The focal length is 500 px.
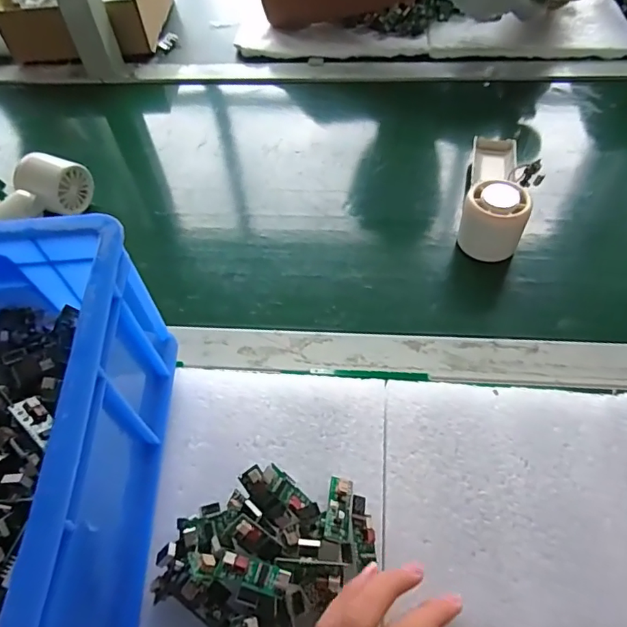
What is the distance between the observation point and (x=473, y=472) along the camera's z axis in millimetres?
316

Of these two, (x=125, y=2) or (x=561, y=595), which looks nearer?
(x=561, y=595)

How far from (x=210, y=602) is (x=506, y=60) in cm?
71.3

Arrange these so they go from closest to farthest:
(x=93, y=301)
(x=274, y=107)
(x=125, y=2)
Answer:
(x=93, y=301) → (x=125, y=2) → (x=274, y=107)

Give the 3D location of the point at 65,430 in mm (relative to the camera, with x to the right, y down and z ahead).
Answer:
(-107, 51, 215)

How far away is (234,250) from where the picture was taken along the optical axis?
0.491 m

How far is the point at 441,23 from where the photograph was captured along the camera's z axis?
28.14 inches

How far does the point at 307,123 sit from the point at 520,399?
0.869m

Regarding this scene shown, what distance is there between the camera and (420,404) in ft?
1.121

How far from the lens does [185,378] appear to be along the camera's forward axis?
36.6cm

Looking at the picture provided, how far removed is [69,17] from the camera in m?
0.631

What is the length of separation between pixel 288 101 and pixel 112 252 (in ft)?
2.800

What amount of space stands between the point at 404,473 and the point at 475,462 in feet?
0.152

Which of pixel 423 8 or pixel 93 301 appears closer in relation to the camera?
pixel 93 301

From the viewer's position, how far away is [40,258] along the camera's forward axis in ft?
0.987

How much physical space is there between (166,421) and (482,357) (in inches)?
9.77

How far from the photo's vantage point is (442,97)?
1.113 meters

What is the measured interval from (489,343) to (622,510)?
15.2 centimetres

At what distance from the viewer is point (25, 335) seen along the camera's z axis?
0.326 meters

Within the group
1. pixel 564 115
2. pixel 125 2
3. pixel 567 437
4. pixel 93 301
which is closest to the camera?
pixel 93 301

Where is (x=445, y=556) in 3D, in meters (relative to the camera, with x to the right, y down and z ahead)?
(0.076, 0.141, 0.288)

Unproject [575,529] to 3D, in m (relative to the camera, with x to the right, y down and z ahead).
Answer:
(0.154, 0.127, 0.293)

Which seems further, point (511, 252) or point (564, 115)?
point (564, 115)
